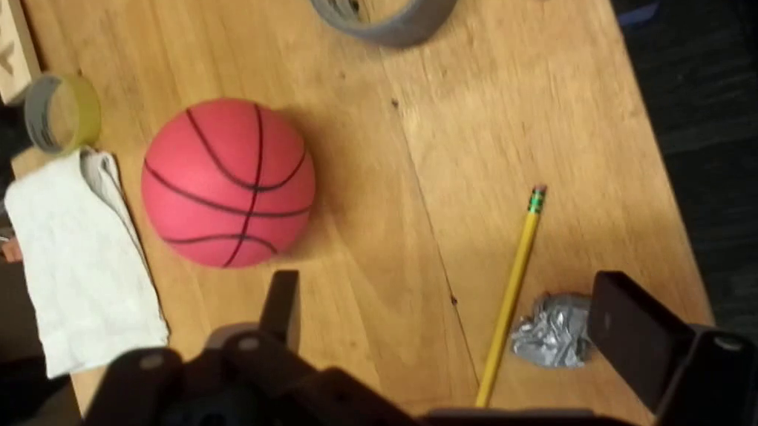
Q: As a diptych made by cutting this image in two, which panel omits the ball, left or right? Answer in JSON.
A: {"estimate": "right"}
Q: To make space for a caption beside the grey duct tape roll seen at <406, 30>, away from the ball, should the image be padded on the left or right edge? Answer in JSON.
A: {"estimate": "right"}
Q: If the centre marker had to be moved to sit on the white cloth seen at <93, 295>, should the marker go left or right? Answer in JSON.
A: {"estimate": "left"}
